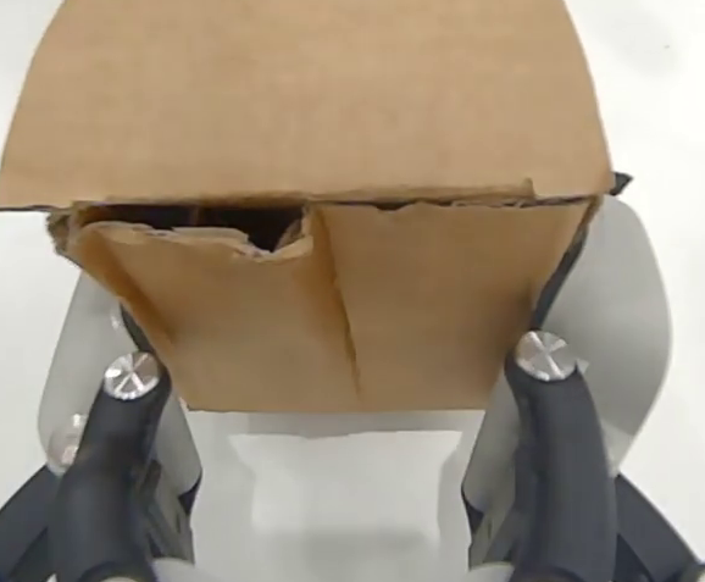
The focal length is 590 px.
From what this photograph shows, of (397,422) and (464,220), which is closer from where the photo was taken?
(464,220)

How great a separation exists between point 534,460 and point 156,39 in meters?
0.08

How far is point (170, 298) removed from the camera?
0.09 meters

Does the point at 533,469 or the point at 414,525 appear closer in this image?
the point at 533,469

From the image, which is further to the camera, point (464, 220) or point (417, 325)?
point (417, 325)

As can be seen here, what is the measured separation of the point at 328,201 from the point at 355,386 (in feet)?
0.18

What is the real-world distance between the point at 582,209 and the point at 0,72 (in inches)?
9.78

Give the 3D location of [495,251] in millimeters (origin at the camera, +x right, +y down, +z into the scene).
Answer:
(18, -5, 80)

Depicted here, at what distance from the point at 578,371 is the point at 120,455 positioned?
2.52 inches

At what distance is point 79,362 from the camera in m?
0.10

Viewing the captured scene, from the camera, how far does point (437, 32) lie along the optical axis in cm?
7.8

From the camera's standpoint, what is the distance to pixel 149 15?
0.269 feet

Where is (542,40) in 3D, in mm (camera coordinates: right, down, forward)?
(25, -34, 77)

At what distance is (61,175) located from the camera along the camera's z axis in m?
0.07

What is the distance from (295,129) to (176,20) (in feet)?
0.09

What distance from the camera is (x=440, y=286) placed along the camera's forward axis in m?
0.09

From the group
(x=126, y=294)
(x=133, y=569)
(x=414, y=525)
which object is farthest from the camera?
(x=414, y=525)

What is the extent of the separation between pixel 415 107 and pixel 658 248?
130 millimetres

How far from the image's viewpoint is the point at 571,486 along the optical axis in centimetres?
7.2

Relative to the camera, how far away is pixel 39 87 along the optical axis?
7.7 centimetres

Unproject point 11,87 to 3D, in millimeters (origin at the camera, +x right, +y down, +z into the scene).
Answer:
(-141, -82, 225)

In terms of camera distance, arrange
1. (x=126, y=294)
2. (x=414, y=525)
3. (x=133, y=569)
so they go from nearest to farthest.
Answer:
(x=133, y=569)
(x=126, y=294)
(x=414, y=525)

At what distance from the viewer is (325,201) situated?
71 millimetres
